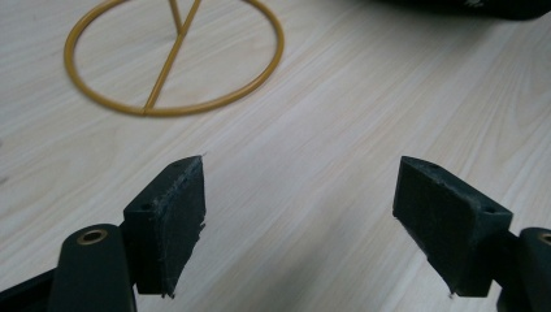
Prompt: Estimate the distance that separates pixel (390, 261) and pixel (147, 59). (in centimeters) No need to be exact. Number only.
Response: 20

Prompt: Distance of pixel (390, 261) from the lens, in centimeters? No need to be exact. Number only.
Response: 14

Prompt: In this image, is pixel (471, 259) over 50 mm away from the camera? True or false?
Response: True

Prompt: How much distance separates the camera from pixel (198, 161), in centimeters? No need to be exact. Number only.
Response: 9

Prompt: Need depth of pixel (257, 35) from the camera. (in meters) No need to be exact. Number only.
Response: 0.23

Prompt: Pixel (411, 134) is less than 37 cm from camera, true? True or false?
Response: True

